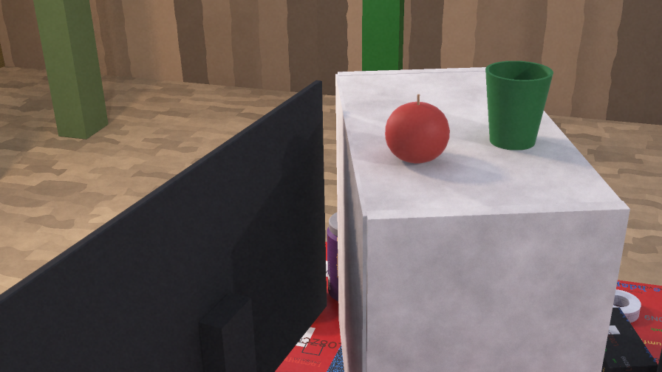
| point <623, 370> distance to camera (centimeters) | 97.4 |
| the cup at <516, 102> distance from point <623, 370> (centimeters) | 43.3 |
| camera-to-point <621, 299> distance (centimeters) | 120.5 |
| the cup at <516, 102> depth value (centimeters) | 75.0 |
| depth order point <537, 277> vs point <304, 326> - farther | point <304, 326> |
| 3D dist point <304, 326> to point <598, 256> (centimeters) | 41.0 |
